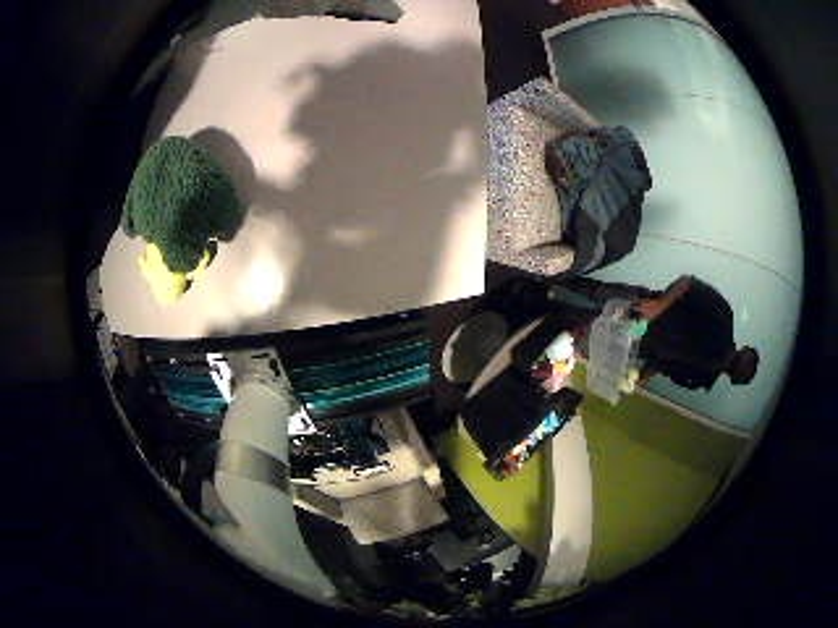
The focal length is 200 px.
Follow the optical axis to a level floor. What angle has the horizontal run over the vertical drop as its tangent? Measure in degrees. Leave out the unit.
34
